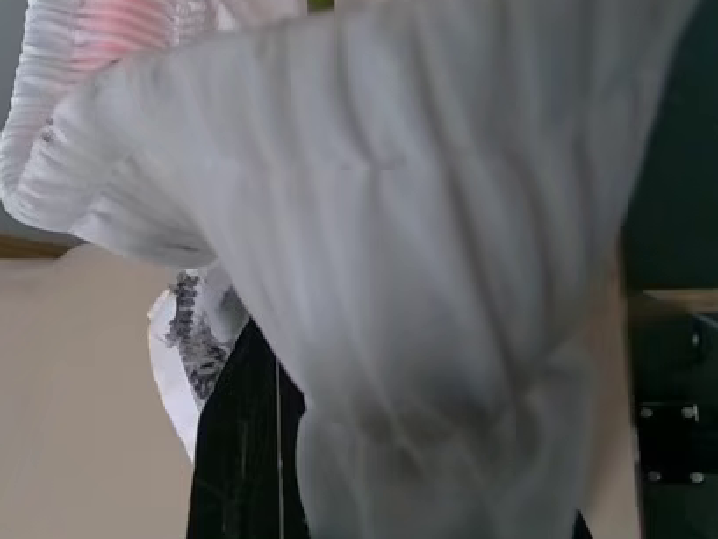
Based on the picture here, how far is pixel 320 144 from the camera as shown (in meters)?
0.085

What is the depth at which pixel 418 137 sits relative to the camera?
3.26 inches

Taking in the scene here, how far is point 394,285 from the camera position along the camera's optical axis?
3.35 inches

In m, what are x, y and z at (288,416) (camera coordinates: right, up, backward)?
(-0.008, -0.017, -0.078)

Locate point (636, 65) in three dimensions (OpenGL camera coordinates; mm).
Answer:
(36, 26, -93)

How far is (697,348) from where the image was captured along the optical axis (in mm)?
937

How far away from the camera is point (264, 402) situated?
0.079 m

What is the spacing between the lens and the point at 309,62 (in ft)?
0.268

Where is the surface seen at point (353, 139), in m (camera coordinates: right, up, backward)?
(-0.001, 0.016, -0.084)

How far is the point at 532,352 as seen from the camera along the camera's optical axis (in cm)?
8.9

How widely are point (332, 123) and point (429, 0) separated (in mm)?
18

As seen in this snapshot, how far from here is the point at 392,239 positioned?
8.5 centimetres

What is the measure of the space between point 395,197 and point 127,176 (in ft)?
0.120

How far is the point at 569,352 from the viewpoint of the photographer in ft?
0.305
